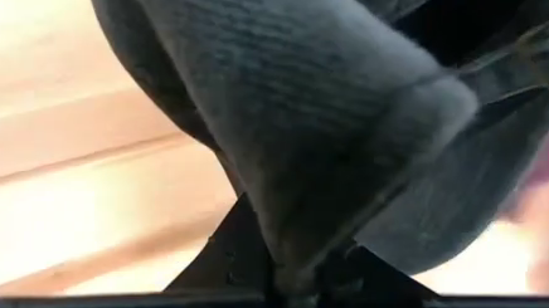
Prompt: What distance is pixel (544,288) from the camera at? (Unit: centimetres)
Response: I'd estimate 50.1 cm.

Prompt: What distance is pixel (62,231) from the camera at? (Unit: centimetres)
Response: I'd estimate 22.9 cm.

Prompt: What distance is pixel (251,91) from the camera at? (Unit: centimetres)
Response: I'd estimate 7.0 cm.

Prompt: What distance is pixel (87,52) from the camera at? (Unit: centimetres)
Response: I'd estimate 21.6 cm.

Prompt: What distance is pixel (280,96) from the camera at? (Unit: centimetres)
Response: I'd estimate 6.9 cm.

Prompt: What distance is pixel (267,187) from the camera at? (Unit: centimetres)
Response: I'd estimate 7.2 cm.

